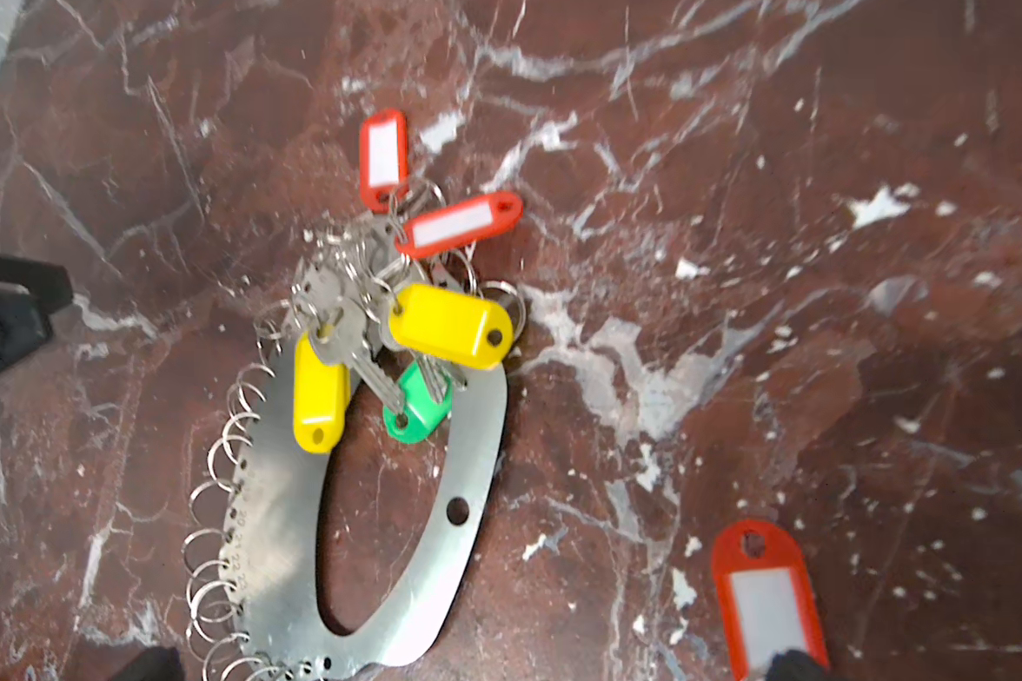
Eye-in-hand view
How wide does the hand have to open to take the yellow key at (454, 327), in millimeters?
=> 22 millimeters
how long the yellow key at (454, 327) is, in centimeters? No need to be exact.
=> 5 centimeters
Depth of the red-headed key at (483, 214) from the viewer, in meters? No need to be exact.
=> 0.21 meters
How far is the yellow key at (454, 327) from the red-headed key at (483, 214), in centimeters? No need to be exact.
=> 4 centimeters
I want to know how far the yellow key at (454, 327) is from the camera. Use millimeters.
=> 203 millimeters
